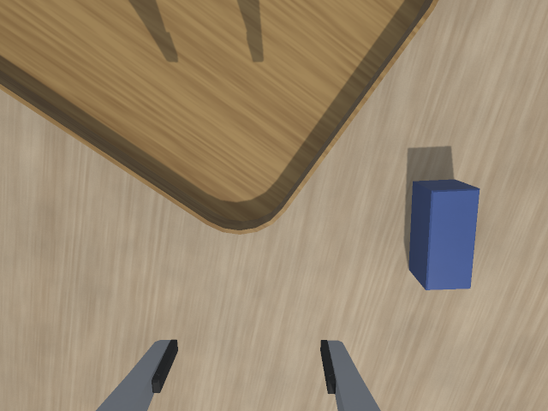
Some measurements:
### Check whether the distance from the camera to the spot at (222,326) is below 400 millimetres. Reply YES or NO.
YES

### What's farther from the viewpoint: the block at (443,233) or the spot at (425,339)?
the spot at (425,339)

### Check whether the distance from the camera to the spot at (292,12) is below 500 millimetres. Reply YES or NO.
YES

